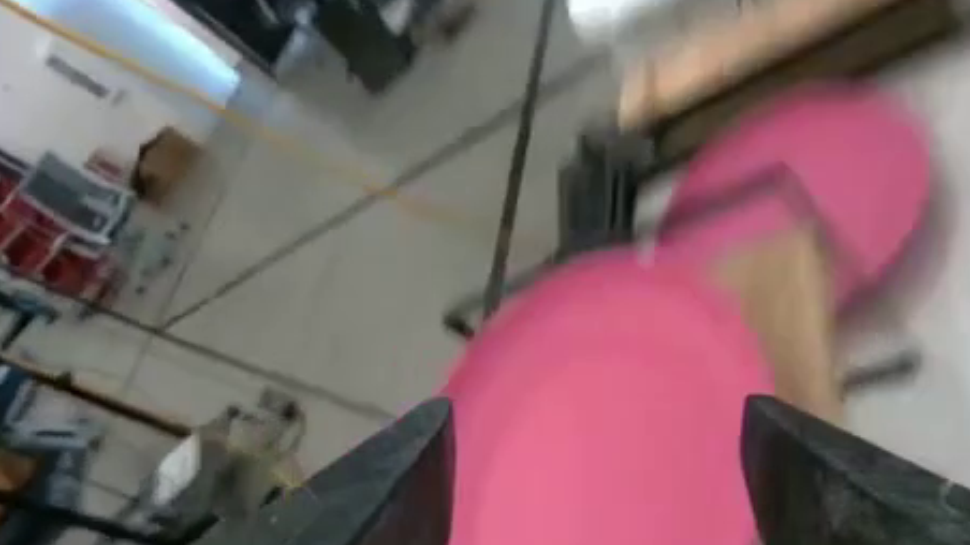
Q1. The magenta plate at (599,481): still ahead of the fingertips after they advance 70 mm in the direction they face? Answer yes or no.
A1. yes

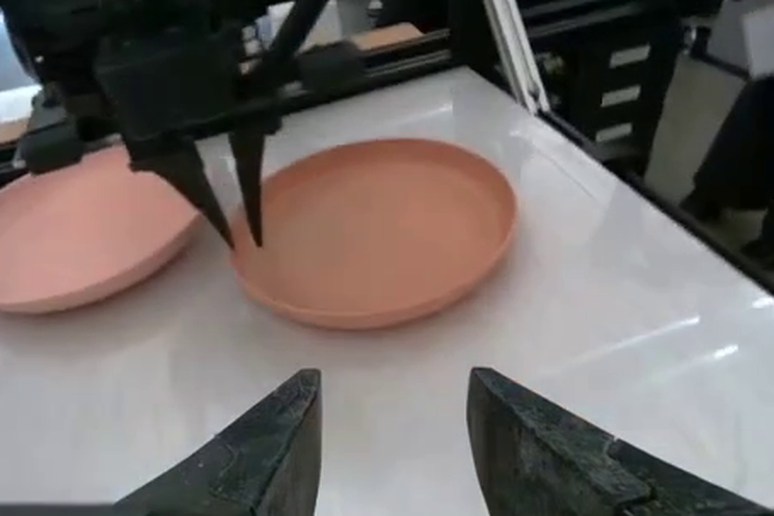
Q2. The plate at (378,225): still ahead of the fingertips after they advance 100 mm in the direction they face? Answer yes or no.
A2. yes

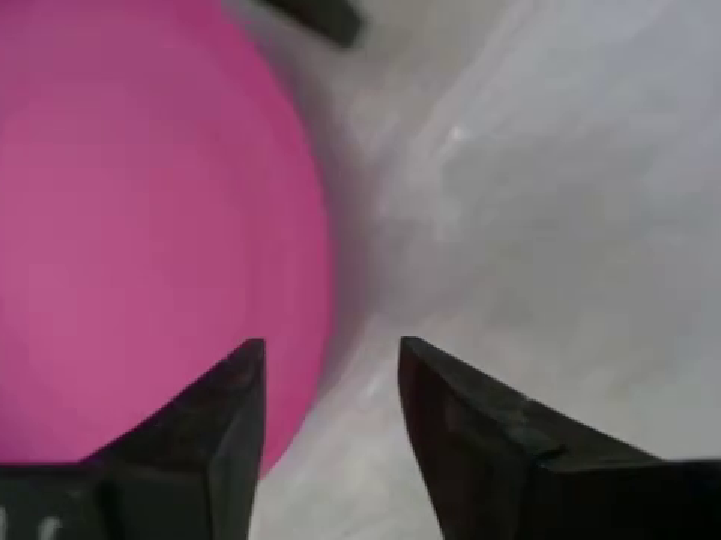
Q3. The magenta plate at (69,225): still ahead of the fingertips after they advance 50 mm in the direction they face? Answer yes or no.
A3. yes

